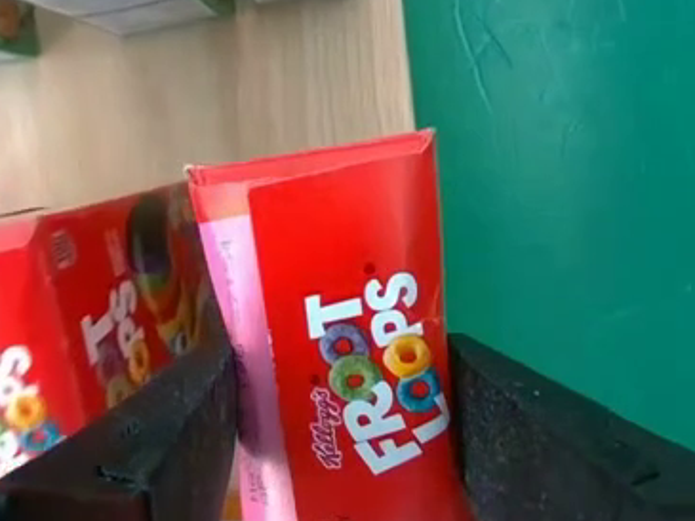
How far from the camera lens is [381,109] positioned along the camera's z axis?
21.4 cm

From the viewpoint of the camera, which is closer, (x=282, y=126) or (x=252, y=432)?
(x=252, y=432)

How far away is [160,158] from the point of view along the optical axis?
8.63 inches

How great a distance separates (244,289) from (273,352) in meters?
0.011

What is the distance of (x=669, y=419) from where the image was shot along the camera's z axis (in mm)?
280

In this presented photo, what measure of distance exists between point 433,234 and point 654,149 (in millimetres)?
198

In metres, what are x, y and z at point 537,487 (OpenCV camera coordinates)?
(0.022, 0.027, 0.076)

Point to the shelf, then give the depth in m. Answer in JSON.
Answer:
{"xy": [223, 84], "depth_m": 0.213}

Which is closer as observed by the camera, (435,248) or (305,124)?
(435,248)

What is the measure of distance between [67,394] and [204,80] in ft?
0.444

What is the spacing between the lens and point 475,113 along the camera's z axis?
25.6cm

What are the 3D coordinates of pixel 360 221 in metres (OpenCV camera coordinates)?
(0.002, -0.006, 0.093)

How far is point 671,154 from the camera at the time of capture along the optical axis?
0.257 metres

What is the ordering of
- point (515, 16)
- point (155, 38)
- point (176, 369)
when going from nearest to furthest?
point (176, 369) < point (155, 38) < point (515, 16)

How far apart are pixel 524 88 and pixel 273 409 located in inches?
7.86

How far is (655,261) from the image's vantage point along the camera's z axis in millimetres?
266

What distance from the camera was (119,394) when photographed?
0.127m

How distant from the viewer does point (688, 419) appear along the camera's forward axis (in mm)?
279
